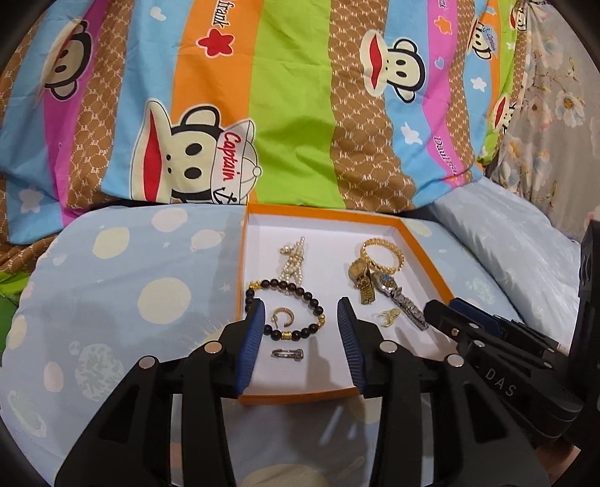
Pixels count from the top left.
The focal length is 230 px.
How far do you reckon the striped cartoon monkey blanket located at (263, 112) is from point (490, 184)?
0.835 meters
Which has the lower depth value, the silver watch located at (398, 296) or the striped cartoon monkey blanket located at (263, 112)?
the silver watch
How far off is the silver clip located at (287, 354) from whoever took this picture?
0.161 meters
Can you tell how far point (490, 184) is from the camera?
0.631 meters
